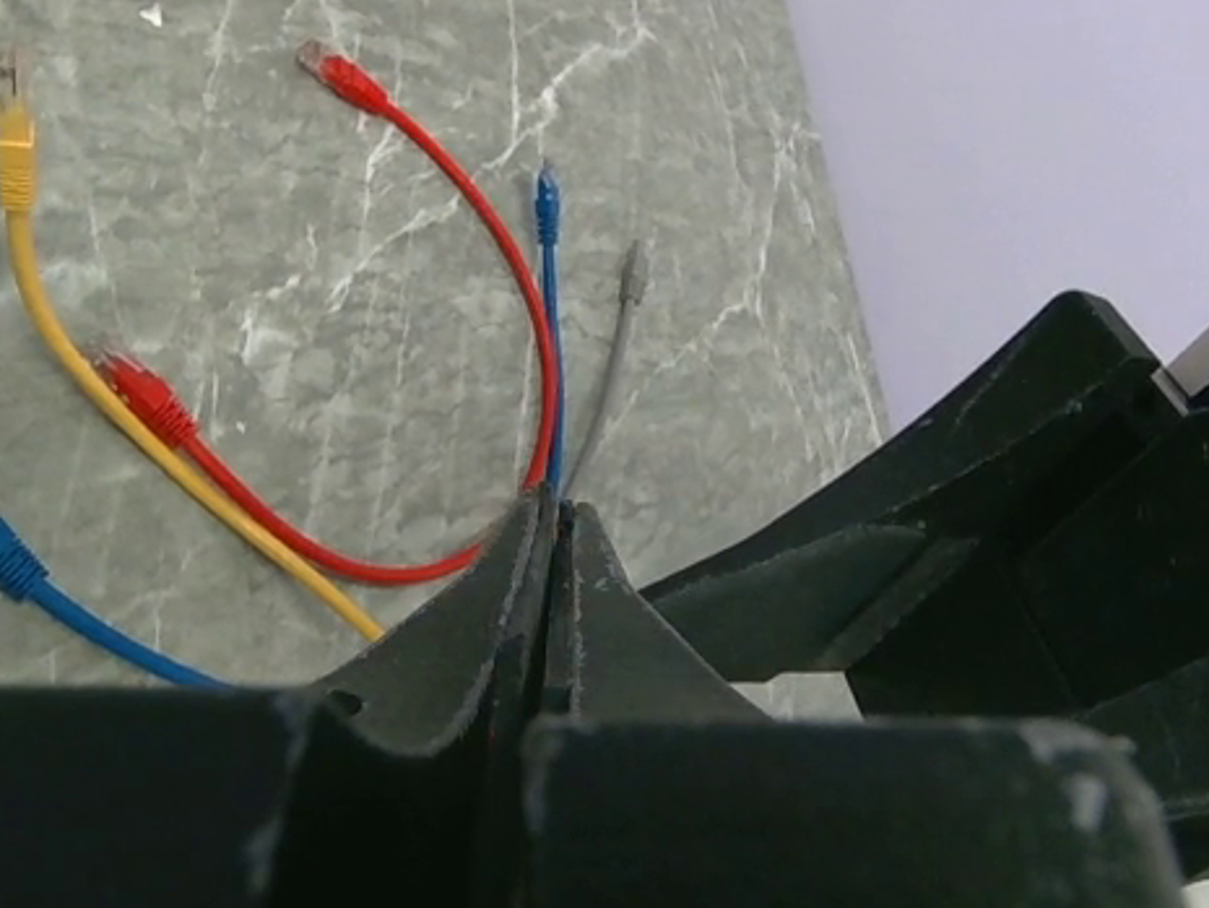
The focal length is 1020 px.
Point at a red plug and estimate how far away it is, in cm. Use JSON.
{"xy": [354, 87], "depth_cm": 44.4}
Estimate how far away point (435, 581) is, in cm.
41.8
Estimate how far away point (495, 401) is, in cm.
47.1
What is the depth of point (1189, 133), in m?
0.71
